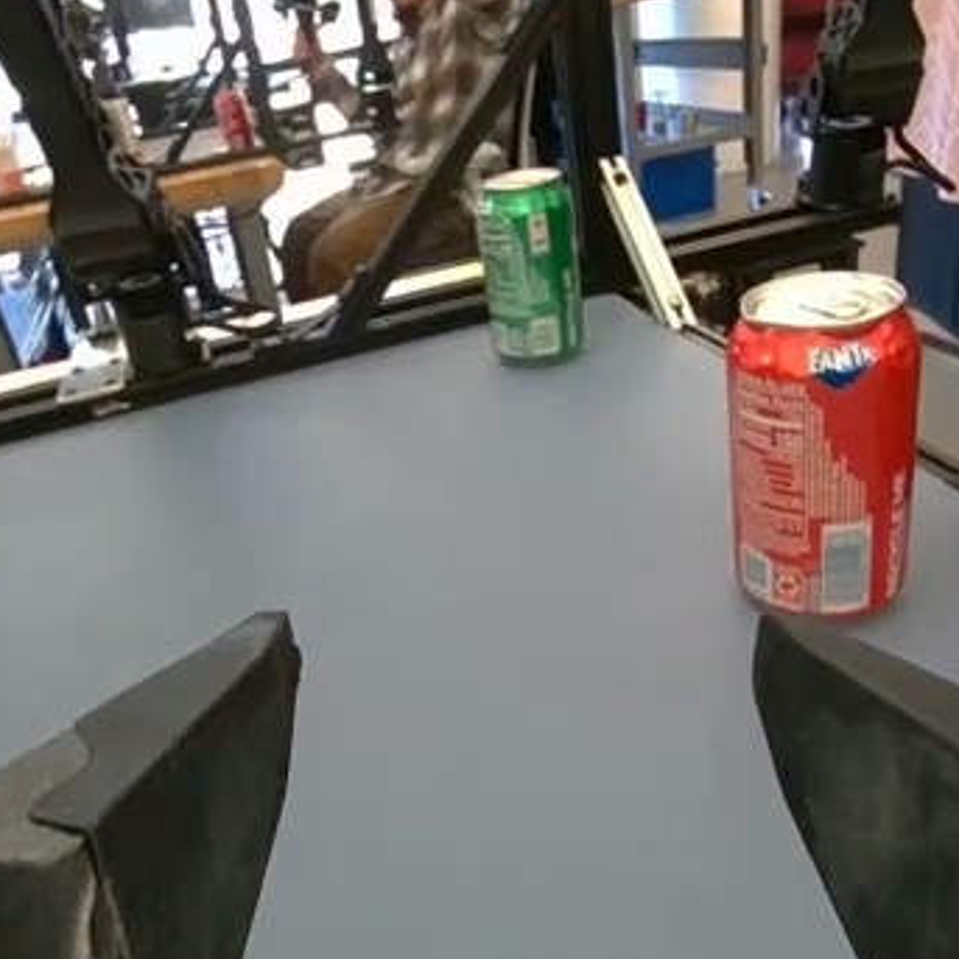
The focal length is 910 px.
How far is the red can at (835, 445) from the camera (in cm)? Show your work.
Actual size ≈ 6.7 cm
Edge pixels: (728, 445), (918, 445)
Size in the image = 918 − 728 = 190 px
Distance from the camera = focal length × actual size / size in the image = 910 × 6.7 / 190 = 32.1 cm
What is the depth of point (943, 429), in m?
0.487
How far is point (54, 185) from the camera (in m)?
0.605
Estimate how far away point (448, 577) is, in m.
0.433
